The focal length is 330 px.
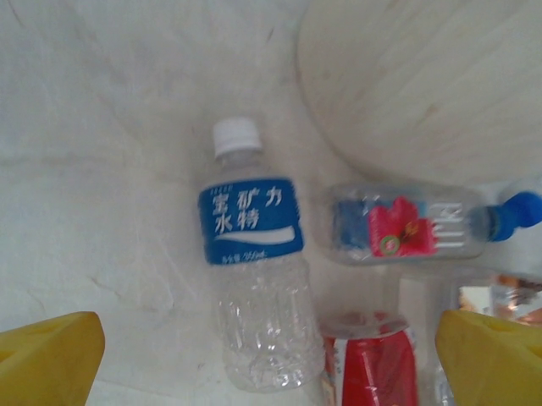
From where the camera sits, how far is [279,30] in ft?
0.914

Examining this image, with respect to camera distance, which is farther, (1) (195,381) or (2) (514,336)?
(1) (195,381)

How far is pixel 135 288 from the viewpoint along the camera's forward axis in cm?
21.9

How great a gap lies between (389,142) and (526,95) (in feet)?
0.290

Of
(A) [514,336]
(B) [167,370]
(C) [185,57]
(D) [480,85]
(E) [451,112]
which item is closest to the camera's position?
(A) [514,336]

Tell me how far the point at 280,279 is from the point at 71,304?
13.3 cm

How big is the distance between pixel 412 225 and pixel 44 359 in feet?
0.696

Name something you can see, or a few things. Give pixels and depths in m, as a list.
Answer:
- blue cap (503, 222): 0.262 m
- white cap (236, 137): 0.208 m

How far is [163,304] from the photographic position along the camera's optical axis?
0.222 m

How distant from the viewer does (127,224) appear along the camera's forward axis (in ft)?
0.732

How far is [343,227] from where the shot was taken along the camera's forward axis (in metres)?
0.224

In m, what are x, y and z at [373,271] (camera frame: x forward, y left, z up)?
(0.269, -0.087, -0.055)

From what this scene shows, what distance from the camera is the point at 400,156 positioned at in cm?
22.7

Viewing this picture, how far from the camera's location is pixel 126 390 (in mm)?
209

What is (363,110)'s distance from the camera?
216 millimetres

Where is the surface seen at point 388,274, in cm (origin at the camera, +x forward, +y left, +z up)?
(27.3, -10.1, -5.8)

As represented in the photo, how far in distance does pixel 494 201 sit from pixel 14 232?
1.286 feet
